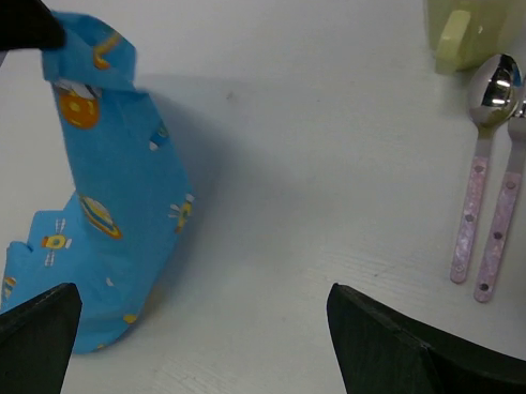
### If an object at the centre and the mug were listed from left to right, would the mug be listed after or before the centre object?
after

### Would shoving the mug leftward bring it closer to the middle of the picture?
yes

